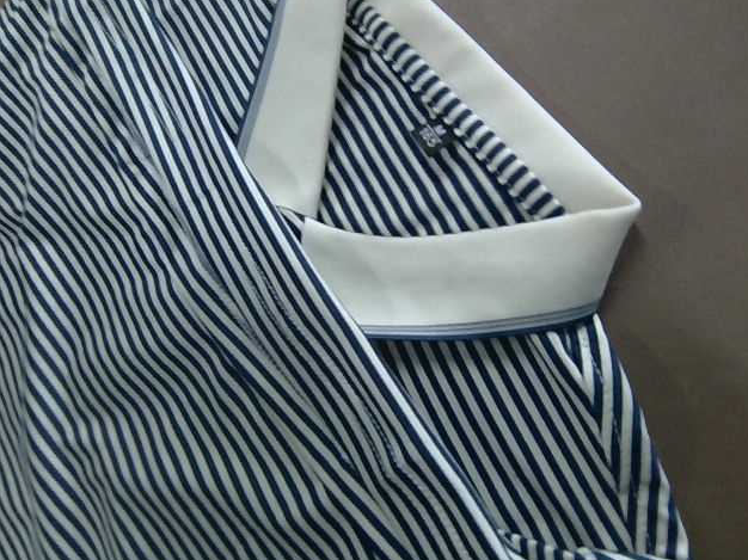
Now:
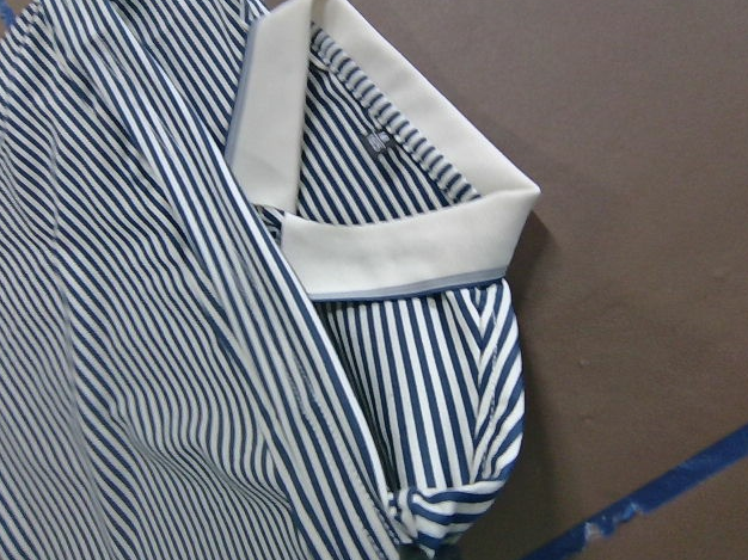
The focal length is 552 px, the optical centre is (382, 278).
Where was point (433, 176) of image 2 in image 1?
moved
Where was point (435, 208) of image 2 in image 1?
moved
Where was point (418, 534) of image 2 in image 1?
out of view
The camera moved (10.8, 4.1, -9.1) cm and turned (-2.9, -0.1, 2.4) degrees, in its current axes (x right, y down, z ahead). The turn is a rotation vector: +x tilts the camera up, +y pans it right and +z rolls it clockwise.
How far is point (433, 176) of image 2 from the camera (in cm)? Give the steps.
In image 1: it moved, so can't triangulate
Depth by eye ≈ 22.5 cm
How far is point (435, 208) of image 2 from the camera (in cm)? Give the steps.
In image 1: it moved, so can't triangulate
Depth by eye ≈ 22.4 cm
